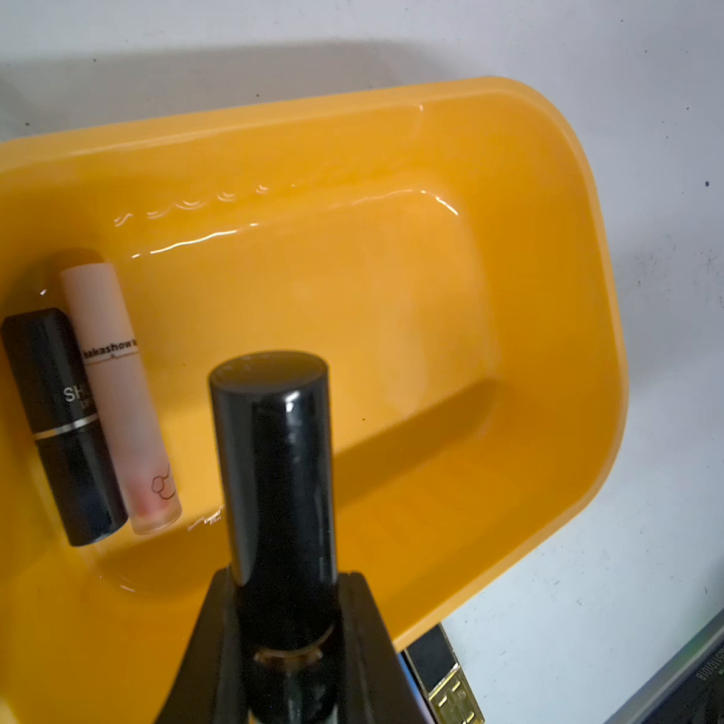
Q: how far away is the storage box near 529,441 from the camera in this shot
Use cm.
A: It's roughly 20.5 cm from the lens.
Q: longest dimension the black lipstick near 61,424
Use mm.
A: Roughly 75 mm.
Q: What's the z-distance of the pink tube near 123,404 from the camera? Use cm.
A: 14.4 cm or so.
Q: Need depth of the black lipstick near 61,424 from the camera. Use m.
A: 0.136 m from the camera.
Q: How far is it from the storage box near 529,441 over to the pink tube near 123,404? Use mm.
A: The distance is about 187 mm.
